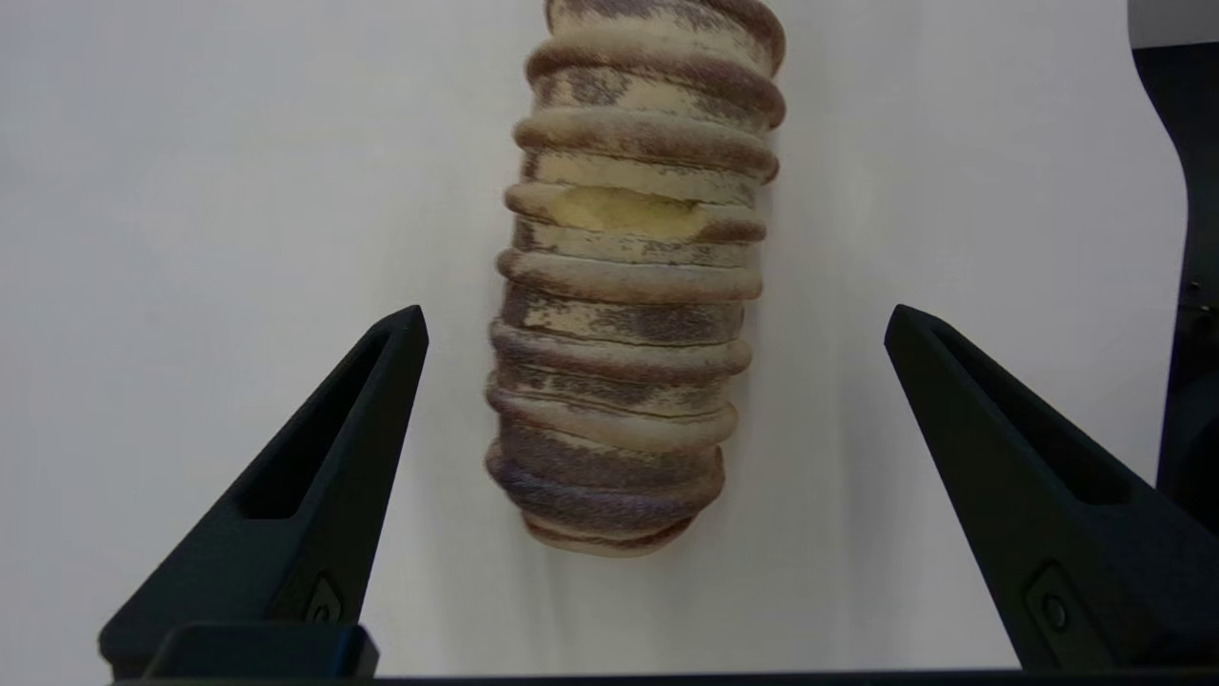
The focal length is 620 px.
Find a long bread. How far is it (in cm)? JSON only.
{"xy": [629, 285], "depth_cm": 13.6}
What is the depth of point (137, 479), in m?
0.194
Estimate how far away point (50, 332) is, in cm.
18.2
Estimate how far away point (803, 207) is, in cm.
18.0
